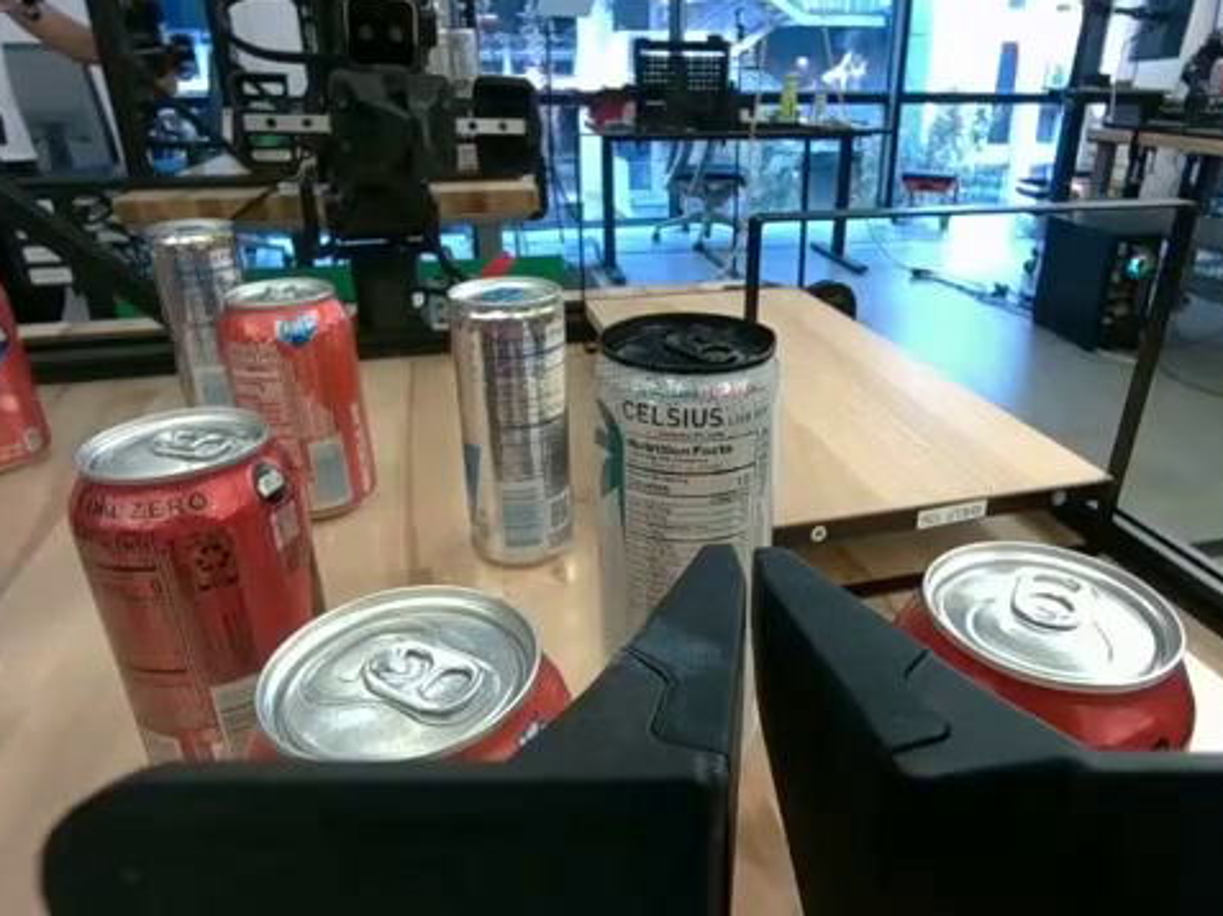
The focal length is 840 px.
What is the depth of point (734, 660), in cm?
7.4
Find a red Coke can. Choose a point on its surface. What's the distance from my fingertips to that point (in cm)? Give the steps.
Where the fingertips would meet: pixel (762, 589), depth ≈ 10.9 cm
Red Coke can: pixel (285, 322), depth ≈ 41.3 cm
Ahead = object depth − fingertip depth = 41.3 − 10.9 = 30.4 cm
Right of the fingertips ≈ -20.7 cm
Down from the fingertips ≈ -8.0 cm
Straight-line distance = √(ahead² + right² + down²) = √(30.4² + (-20.7)² + (-8.0)²) = 37.6 cm
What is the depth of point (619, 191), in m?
4.067
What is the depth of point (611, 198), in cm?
394.7
